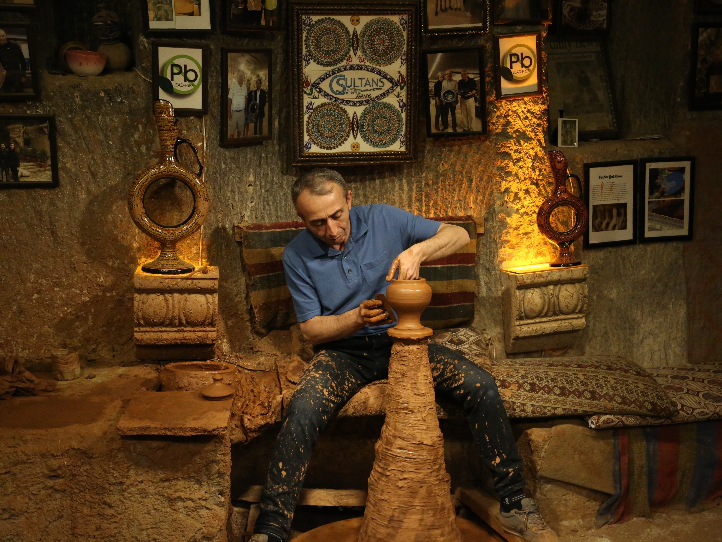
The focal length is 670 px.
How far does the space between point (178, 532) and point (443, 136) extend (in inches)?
97.6

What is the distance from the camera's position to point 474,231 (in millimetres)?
3942

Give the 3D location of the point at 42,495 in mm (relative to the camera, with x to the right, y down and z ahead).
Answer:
(-1317, 928, 2799)

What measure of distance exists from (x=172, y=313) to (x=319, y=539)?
1353mm

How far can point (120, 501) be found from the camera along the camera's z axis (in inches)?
112

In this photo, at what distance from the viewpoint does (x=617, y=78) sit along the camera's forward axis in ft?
15.0

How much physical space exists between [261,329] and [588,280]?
2.02 metres

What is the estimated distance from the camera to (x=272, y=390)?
334 centimetres

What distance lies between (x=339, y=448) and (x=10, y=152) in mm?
2304

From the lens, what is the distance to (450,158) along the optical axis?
13.0ft

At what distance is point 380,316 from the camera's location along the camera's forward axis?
9.19 feet

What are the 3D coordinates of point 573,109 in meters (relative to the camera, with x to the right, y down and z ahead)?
(1.44, -1.09, 4.53)

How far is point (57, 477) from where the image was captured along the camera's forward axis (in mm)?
2794

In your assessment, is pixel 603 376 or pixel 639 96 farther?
pixel 639 96

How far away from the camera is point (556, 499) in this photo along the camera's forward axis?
3259 millimetres

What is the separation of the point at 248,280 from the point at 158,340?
62 cm

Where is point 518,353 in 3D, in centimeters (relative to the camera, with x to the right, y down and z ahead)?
(95, 50, 407)

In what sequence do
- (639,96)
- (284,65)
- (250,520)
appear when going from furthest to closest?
(639,96)
(284,65)
(250,520)

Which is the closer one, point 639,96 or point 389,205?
point 389,205

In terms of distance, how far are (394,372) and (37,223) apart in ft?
7.27

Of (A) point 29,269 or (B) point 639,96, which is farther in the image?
(B) point 639,96

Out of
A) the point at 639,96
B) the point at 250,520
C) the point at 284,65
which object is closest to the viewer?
the point at 250,520

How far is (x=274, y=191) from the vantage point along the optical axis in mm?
3838
